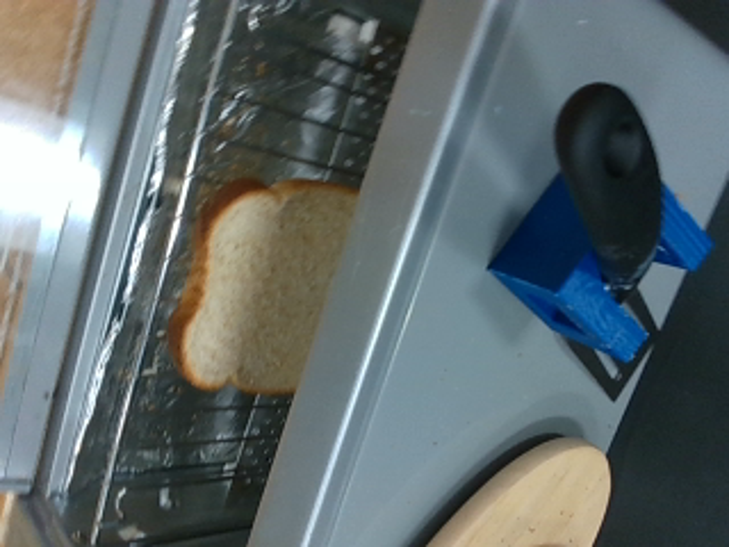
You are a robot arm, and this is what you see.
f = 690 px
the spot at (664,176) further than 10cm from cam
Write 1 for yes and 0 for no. 1
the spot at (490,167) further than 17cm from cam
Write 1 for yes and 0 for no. 1
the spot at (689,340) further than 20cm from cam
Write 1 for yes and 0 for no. 1
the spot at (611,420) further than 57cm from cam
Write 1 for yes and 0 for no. 0
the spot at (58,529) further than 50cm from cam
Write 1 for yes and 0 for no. 0
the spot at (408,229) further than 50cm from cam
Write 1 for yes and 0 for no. 0
